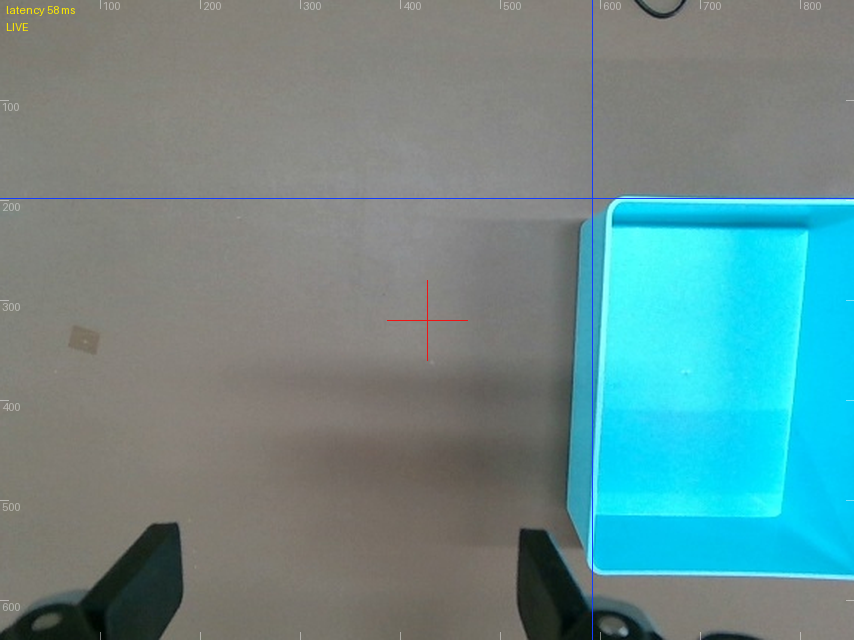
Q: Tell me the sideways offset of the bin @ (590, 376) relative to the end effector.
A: 189 mm right, approximately.
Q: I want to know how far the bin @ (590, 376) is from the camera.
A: That's 508 mm.
